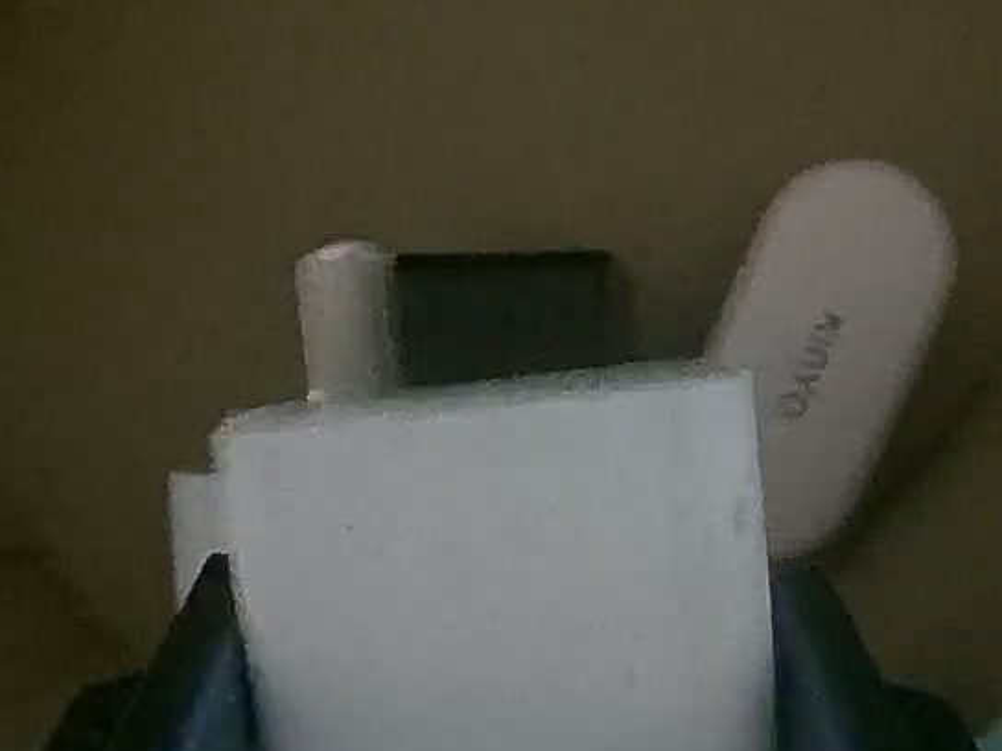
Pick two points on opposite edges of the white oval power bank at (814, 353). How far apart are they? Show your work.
Physical size: about 3.7 cm
Opposite edges: (722, 312), (907, 395)
Size in pixels = sqrt((907 - 722)^2 + (395 - 312)^2) = 203 px
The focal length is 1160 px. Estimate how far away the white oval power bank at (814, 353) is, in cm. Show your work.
Distance from the camera = focal length * physical size / size in pixels = 1160 * 3.7 / 203 = 21.1 cm
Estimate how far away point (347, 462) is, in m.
0.106
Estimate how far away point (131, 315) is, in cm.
25.8
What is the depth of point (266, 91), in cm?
25.2
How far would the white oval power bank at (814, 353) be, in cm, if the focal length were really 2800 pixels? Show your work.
Distance from the camera = focal length * physical size / size in pixels = 2800 * 3.7 / 203 = 51.0 cm
